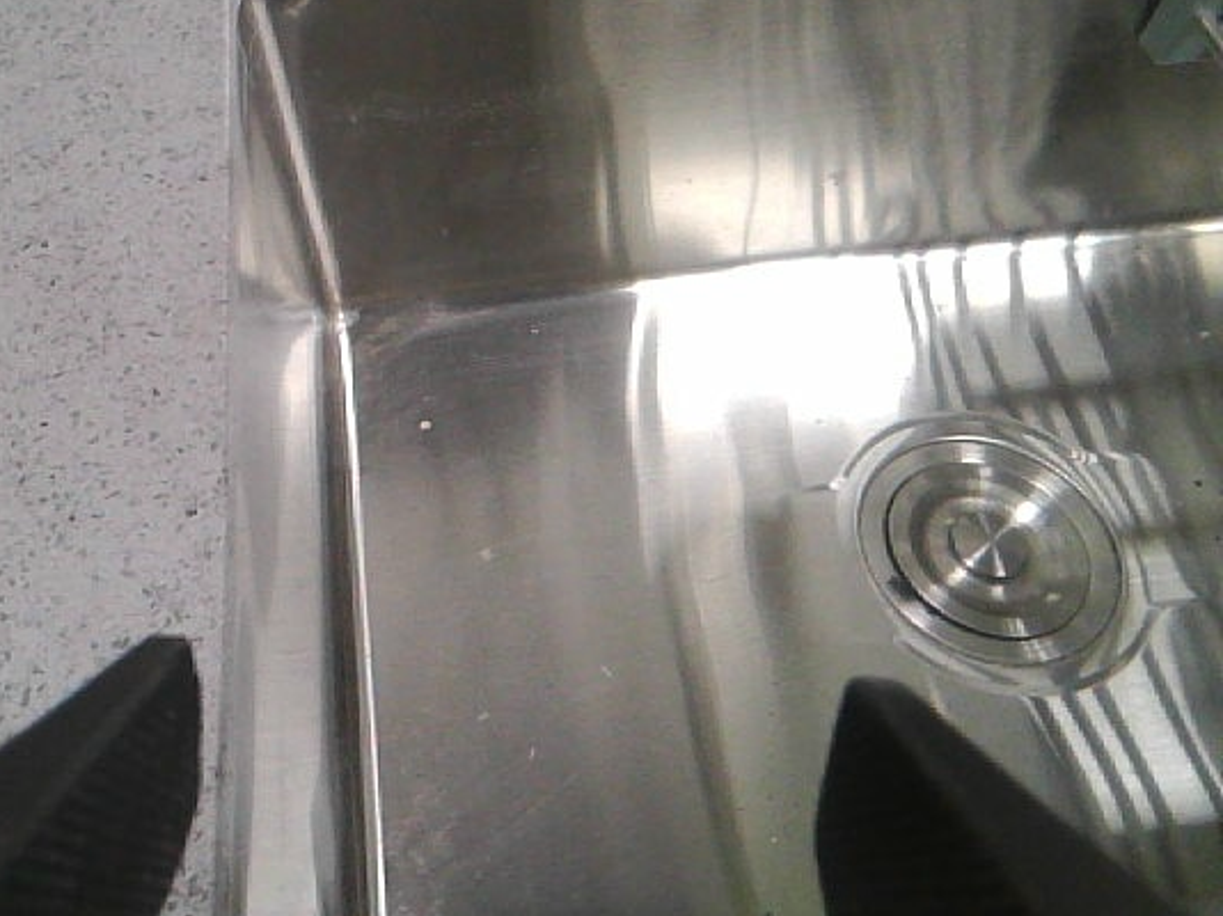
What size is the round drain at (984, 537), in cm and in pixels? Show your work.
True span: about 11.6 cm
Edge pixels: (928, 426), (1045, 659)
Span in pixels = sqrt((1045 - 928)^2 + (659 - 426)^2) = 261 px
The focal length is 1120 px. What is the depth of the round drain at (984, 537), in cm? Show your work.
Distance = focal length * true span / span in pixels = 1120 * 11.6 / 261 = 49.8 cm
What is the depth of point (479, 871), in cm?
43.1
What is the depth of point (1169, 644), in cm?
48.5
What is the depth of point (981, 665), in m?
0.480
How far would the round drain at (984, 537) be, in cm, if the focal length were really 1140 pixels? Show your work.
Distance = focal length * true span / span in pixels = 1140 * 11.6 / 261 = 50.7 cm
